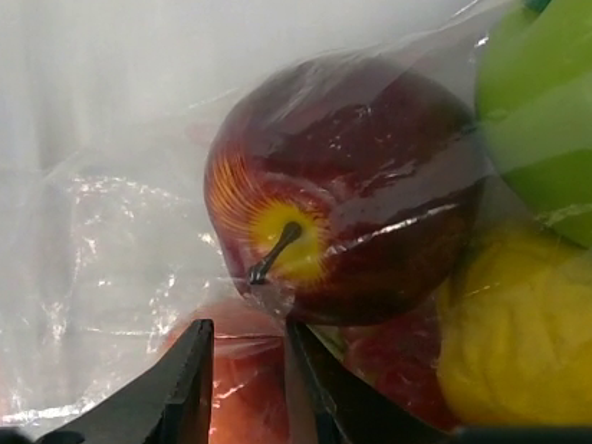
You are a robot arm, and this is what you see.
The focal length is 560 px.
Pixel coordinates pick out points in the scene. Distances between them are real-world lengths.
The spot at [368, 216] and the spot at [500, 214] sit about 37 millimeters from each other.
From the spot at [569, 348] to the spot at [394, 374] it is 42 millimeters.
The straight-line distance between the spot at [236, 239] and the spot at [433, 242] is 48 millimeters.
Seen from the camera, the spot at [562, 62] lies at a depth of 133 millimeters.
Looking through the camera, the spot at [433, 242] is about 139 millimeters away.
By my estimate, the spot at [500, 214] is 146 millimeters from the camera.
